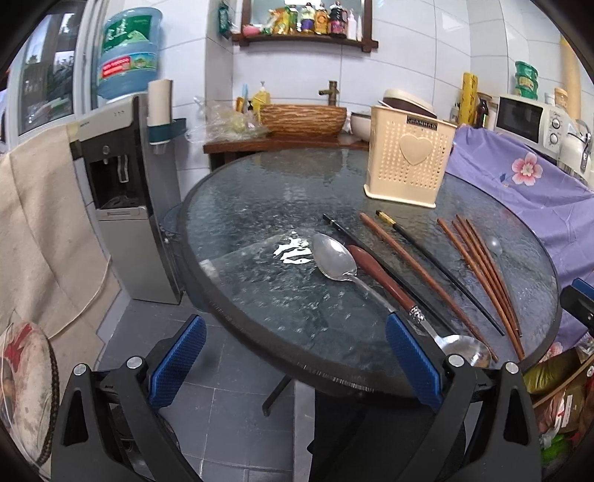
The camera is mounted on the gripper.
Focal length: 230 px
**Question:** How far away from the viewer does the spot at column 330, row 247 sit?
A. 210 mm
B. 111 mm
C. 397 mm
**Answer:** A. 210 mm

**Question:** How far away from the viewer does the spot at column 366, row 99 sit?
A. 456 mm
B. 688 mm
C. 302 mm
D. 1040 mm
**Answer:** D. 1040 mm

**Question:** How far away from the viewer does the spot at column 397, row 230 sit?
A. 276 mm
B. 89 mm
C. 157 mm
D. 51 mm
**Answer:** A. 276 mm

**Question:** How far away from the viewer does the spot at column 362, row 360 sit?
A. 86 mm
B. 139 mm
**Answer:** B. 139 mm

**Question:** How far away from the viewer does the spot at column 423, row 241 sit?
A. 444 mm
B. 753 mm
C. 262 mm
**Answer:** C. 262 mm

**Question:** How far away from the viewer does the spot at column 174, row 238 sit?
A. 5852 mm
B. 2958 mm
C. 1495 mm
D. 756 mm
**Answer:** D. 756 mm

**Question:** If I'm looking through this camera, how far away is the spot at column 279, row 124?
A. 1696 mm
B. 379 mm
C. 802 mm
**Answer:** C. 802 mm

**Question:** Distance between the spot at column 362, row 360 and the spot at column 174, row 238 please
A. 1162 mm
B. 800 mm
C. 380 mm
D. 551 mm
**Answer:** B. 800 mm

